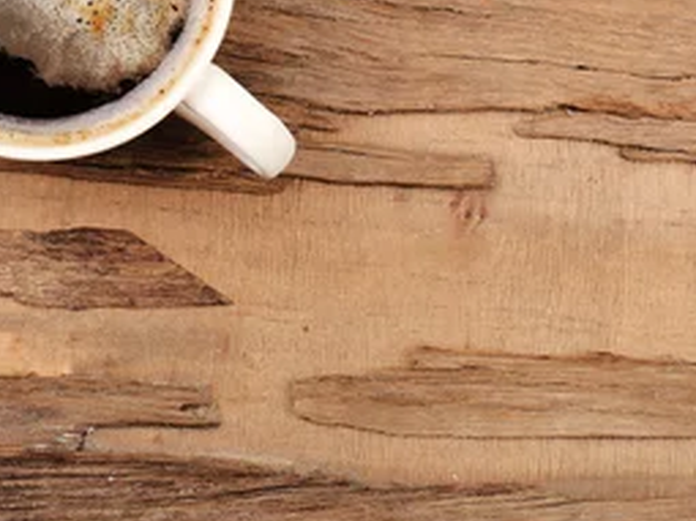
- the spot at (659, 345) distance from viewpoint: 57.4 cm
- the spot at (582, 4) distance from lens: 57.2 cm
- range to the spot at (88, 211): 56.8 cm
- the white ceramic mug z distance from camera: 54.3 cm
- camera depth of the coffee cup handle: 52.1 cm
